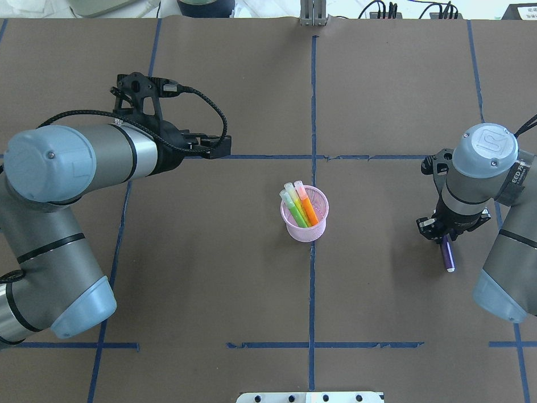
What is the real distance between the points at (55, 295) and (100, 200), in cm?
44.6
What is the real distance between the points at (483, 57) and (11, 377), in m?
1.223
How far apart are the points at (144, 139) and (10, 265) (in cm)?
54.5
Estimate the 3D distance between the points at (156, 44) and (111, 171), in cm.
67.9
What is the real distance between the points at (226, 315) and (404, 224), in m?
0.404
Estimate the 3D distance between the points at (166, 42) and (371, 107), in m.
0.539
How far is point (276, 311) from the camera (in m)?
0.780
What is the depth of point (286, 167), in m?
0.889
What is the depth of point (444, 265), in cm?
81.1
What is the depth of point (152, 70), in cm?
98.0
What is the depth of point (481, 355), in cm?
75.6
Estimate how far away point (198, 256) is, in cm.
81.7
